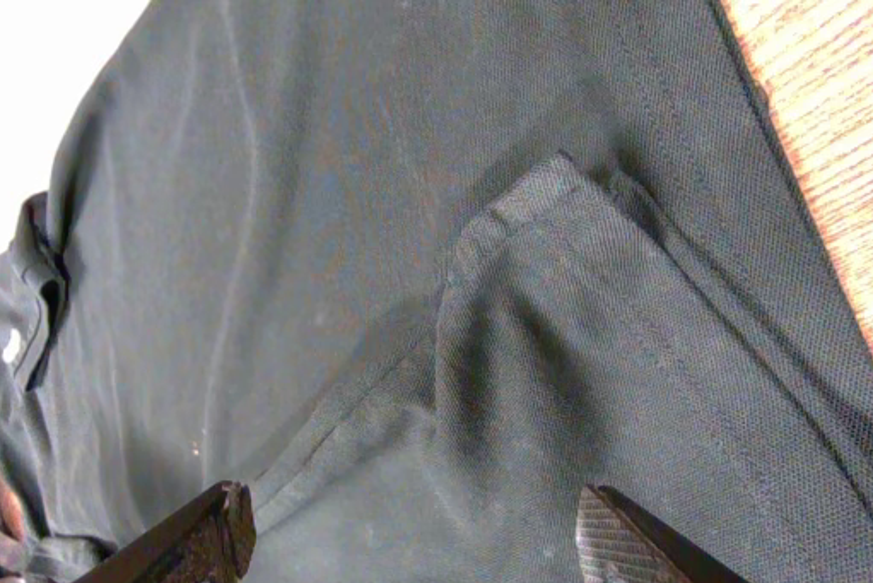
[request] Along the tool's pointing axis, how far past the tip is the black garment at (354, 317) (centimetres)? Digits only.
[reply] 12.0
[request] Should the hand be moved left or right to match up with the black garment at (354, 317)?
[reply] left
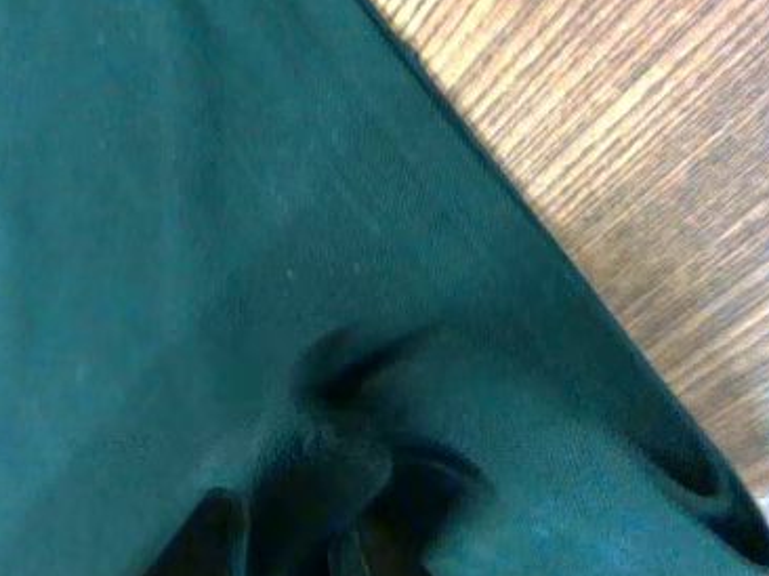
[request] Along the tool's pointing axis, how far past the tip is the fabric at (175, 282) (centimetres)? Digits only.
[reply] 12.5
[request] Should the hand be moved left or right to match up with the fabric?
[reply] left
